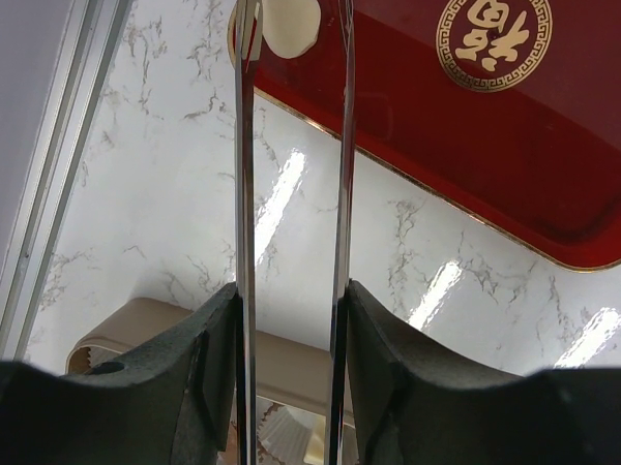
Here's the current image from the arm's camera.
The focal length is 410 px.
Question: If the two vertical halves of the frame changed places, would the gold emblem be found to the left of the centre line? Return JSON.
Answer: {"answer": "yes"}

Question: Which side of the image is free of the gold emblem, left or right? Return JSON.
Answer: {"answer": "left"}

